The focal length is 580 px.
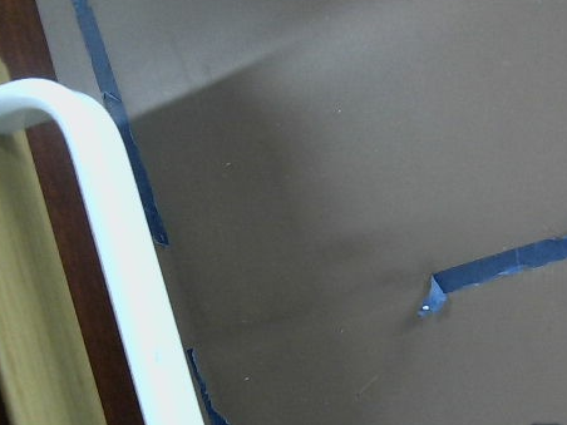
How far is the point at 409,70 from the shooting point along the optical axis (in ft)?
0.817

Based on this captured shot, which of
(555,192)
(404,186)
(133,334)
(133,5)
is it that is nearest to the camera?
(133,334)

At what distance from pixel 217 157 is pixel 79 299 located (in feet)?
0.427

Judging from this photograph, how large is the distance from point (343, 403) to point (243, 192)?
108 millimetres

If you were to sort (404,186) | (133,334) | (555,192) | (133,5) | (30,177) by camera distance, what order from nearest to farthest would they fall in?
1. (133,334)
2. (30,177)
3. (555,192)
4. (404,186)
5. (133,5)

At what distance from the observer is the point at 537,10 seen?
0.231 m

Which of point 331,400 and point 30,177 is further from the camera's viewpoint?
point 331,400

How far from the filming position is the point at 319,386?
265 mm

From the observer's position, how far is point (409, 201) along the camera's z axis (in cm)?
25.0

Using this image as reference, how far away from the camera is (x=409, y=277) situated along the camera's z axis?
0.821 ft

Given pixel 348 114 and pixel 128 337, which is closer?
pixel 128 337

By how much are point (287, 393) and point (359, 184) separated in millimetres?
103

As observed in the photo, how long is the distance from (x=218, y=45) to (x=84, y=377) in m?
0.179

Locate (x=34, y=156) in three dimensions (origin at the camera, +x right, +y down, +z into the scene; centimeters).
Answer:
(-6.9, -1.6, 16.5)

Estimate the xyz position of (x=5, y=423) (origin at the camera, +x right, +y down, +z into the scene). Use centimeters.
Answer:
(-6.5, 4.9, 13.6)

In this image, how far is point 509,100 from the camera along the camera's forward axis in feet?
0.771

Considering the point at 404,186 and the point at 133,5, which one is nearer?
the point at 404,186

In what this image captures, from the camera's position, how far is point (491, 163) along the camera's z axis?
23.8 centimetres

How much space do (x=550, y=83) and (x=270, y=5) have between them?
0.419 ft

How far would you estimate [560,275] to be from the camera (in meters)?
0.229

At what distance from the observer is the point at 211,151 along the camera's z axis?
0.927 ft

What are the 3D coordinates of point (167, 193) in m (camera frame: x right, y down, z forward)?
(-0.057, -0.009, 0.291)

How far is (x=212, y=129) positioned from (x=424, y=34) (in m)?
0.107
